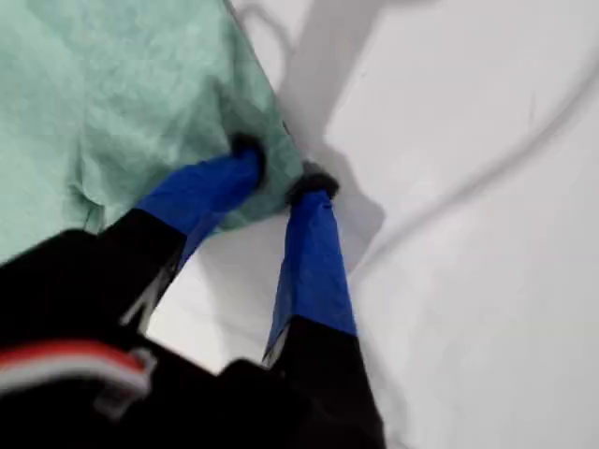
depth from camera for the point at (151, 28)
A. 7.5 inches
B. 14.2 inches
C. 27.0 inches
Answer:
A
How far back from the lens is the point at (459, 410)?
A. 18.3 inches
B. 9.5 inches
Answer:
B
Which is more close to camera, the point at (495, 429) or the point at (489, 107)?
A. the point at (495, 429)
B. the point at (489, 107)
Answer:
B
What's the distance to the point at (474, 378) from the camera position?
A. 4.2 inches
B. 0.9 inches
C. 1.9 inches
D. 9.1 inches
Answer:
D
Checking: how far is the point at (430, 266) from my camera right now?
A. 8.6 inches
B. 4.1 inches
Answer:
A
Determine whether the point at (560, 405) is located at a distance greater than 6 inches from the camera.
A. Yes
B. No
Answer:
A
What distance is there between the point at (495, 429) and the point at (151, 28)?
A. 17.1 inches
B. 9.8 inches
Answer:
B
